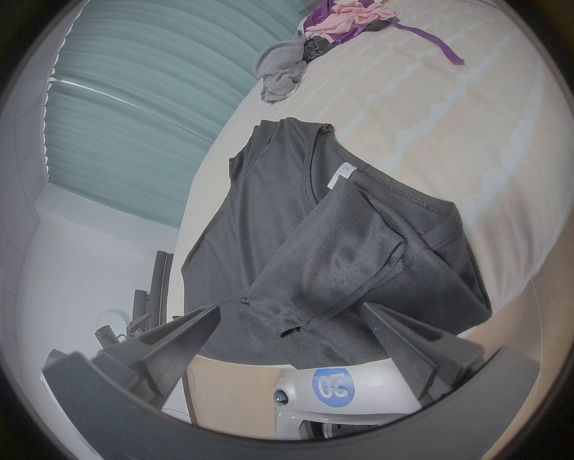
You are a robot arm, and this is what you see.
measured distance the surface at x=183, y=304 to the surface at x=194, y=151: 165 centimetres
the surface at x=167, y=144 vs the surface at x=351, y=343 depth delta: 117 centimetres
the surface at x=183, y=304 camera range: 43 centimetres
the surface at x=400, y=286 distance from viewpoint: 8 centimetres
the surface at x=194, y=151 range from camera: 144 centimetres
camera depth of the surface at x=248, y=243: 22 centimetres
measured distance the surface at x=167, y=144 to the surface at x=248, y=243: 185 centimetres
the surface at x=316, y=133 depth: 18 centimetres
